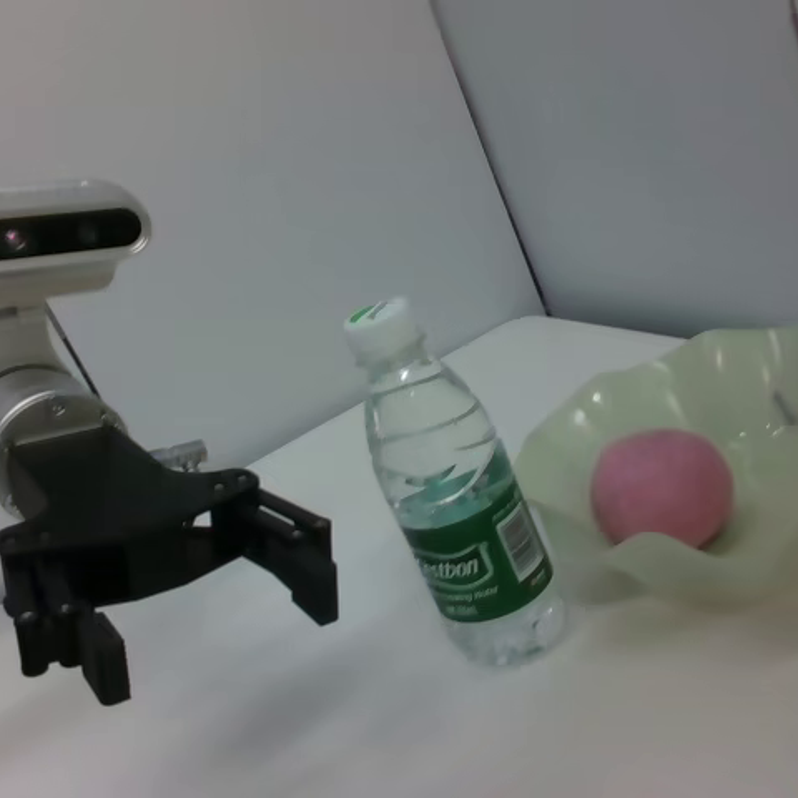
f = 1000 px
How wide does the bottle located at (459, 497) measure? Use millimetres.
58 mm
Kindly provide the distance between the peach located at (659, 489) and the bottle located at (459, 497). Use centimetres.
9.9 cm
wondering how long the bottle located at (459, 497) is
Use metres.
0.183 m
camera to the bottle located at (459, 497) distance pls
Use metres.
0.445 m
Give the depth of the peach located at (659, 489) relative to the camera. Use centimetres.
47.0 cm
